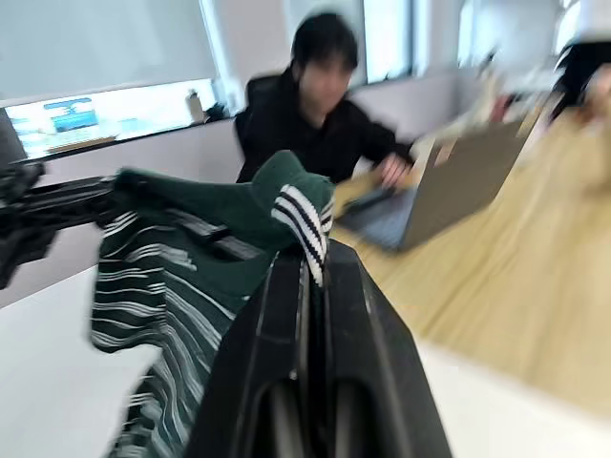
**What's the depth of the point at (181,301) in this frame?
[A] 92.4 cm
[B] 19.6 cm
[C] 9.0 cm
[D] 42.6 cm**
B

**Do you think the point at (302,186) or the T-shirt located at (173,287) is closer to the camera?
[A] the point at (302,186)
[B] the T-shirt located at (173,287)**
A

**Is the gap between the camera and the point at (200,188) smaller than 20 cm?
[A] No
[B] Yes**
B

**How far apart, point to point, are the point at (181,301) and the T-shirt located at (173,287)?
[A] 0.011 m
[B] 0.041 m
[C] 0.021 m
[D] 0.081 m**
A

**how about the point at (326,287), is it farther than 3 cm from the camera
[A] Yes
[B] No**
A

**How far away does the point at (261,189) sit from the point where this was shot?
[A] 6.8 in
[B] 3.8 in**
B

